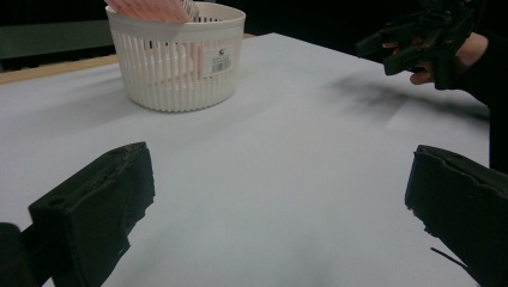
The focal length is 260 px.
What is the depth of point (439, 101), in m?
0.435
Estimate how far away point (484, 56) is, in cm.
35.3
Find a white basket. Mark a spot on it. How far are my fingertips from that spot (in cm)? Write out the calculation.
Where the fingertips would meet: at (276, 160), depth ≈ 11.4 cm
White basket: at (179, 57), depth ≈ 26.7 cm
Forward = object depth − fingertip depth = 26.7 − 11.4 = 15.3 cm
Right of the fingertips ≈ -8.7 cm
Down from the fingertips ≈ -9.6 cm
Distance = √(forward² + right² + down²) = √(15.3² + (-8.7)² + (-9.6)²) = 20.0 cm
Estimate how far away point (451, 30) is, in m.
0.310
